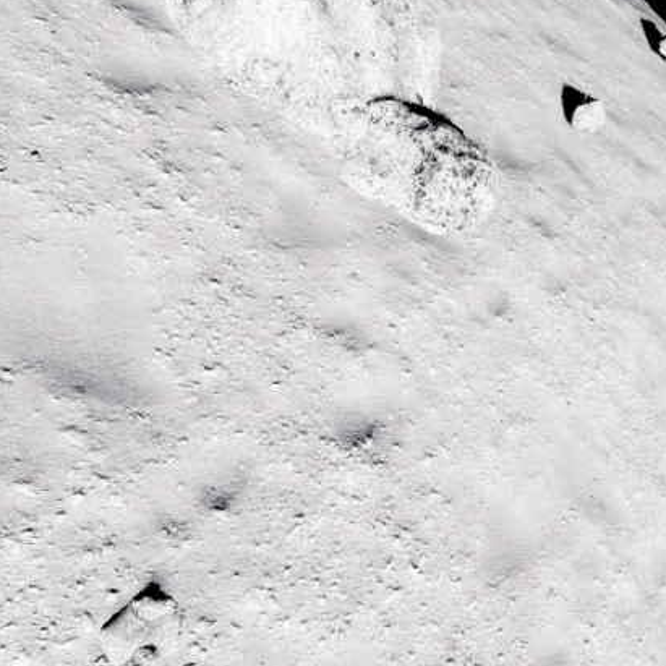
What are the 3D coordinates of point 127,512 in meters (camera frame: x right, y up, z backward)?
(-1.48, -1.33, -3.85)

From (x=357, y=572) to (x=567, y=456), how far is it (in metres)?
3.37

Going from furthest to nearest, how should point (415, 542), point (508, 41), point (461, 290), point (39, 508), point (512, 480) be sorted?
point (508, 41) → point (461, 290) → point (512, 480) → point (415, 542) → point (39, 508)

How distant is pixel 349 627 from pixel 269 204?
13.9 ft

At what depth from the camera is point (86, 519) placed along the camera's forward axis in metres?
3.73

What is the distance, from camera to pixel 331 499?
459 cm

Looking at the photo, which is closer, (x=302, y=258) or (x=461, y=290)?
(x=302, y=258)

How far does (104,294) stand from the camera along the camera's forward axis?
4.53m

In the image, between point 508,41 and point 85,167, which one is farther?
point 508,41

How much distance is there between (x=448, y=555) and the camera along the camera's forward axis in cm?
488

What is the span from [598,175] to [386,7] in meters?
4.92

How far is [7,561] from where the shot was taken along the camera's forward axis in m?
3.44

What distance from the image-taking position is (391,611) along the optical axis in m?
4.37

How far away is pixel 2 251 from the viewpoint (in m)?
4.33

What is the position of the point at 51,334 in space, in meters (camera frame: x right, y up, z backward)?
(-2.11, -0.04, -4.20)

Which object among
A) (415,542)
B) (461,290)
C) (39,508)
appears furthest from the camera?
(461,290)

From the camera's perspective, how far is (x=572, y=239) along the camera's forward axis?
8260 mm

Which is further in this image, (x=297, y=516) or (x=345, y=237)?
(x=345, y=237)

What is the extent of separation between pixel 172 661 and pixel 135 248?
3331 millimetres

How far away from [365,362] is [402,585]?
2.22 metres

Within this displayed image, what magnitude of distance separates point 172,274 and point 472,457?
3.58 meters

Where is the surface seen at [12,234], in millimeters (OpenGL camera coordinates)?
(-2469, 741, -4420)

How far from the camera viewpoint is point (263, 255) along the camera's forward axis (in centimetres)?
545
